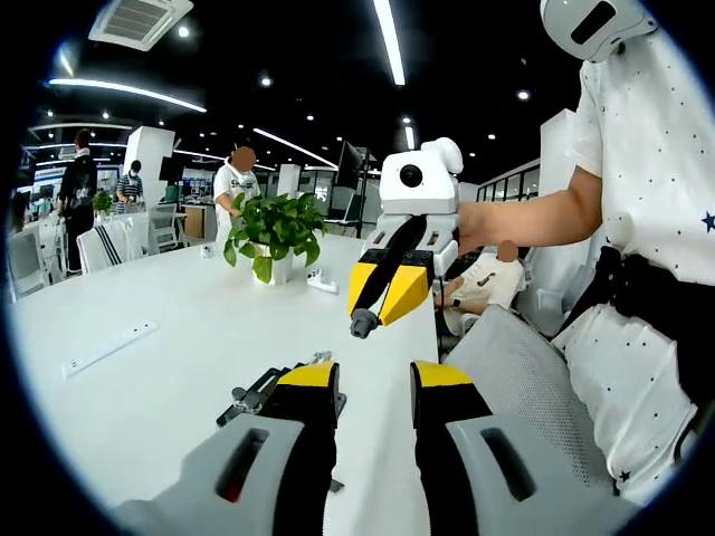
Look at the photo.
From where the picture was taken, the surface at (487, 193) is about 492.7 cm away.
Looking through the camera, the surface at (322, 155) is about 534.4 cm away.
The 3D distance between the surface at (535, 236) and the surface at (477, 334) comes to 20.2 cm.
